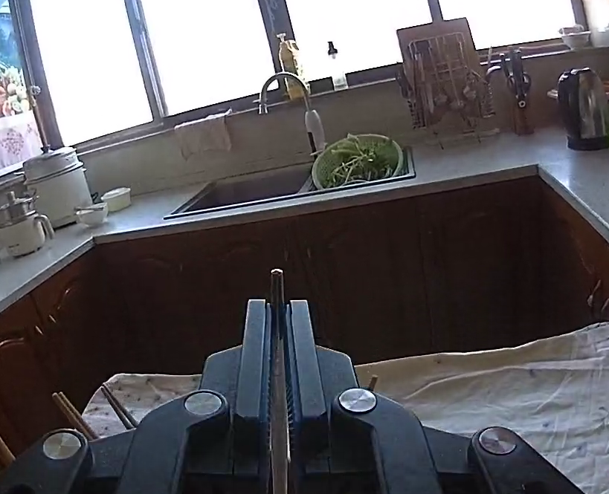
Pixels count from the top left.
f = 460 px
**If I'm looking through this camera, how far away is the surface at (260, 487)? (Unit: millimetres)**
69 mm

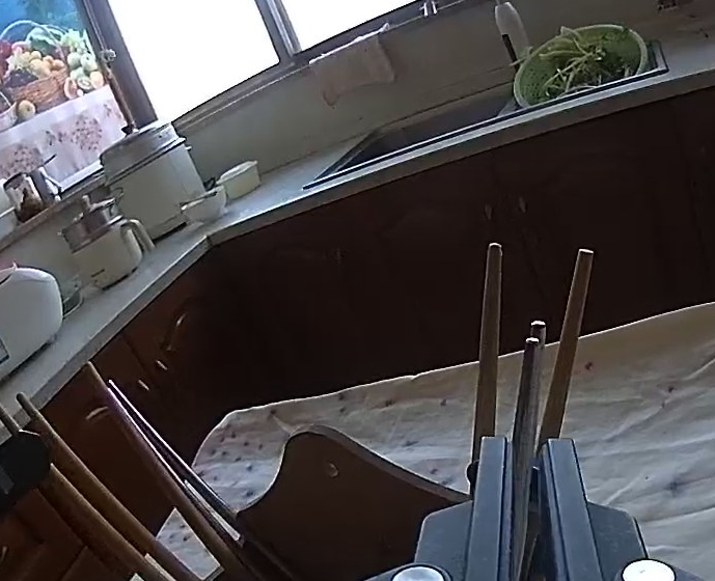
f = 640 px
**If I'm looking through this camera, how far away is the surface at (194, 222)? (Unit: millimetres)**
1670 mm

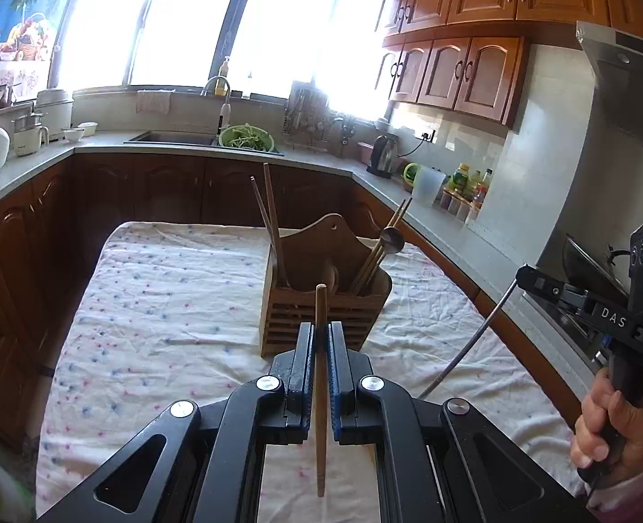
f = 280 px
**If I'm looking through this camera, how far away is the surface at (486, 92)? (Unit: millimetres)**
846 mm

